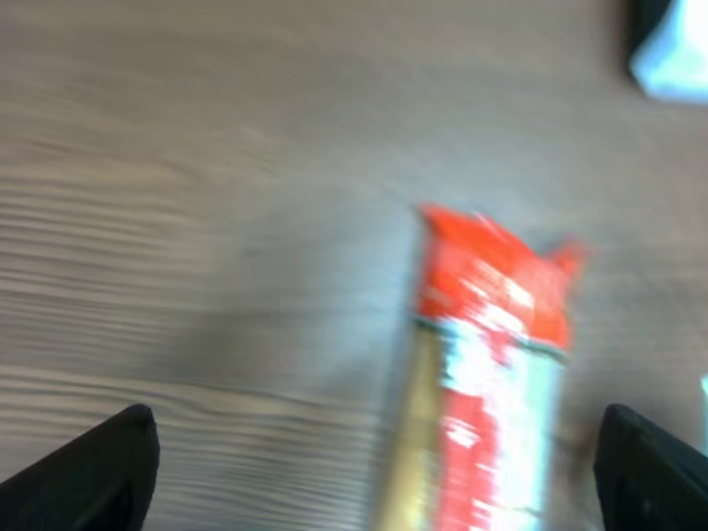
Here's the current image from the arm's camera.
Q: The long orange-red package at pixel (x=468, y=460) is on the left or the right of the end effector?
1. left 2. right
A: 2
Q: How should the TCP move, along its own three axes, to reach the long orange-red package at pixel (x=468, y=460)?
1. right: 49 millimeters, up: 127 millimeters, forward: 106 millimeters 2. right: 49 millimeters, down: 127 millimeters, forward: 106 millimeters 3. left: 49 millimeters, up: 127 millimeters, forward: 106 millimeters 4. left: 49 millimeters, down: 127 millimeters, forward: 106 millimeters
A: 2
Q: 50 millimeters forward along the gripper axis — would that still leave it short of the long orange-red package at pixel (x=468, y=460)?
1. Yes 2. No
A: 1
